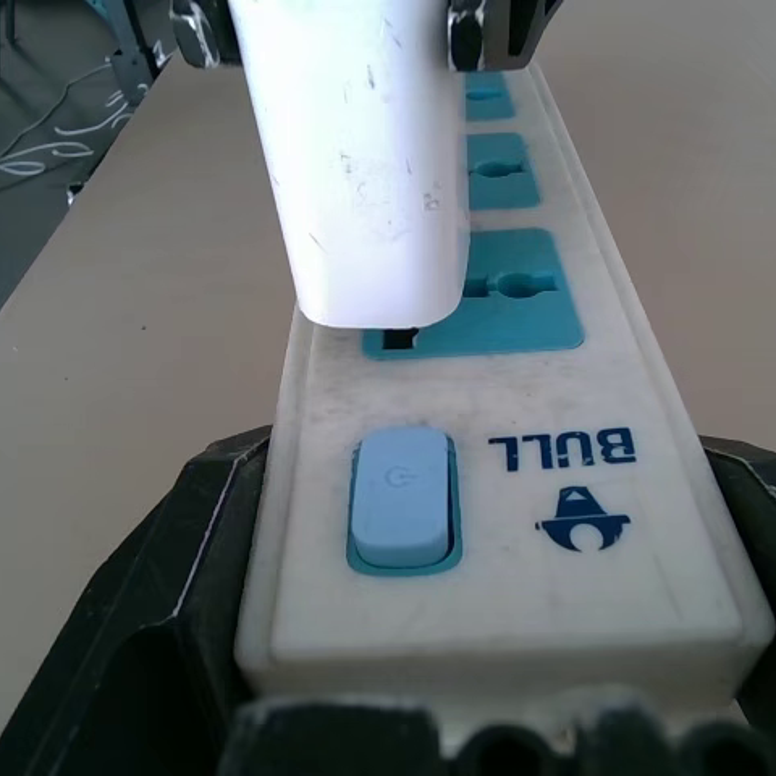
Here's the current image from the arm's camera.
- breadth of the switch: 1 centimeter
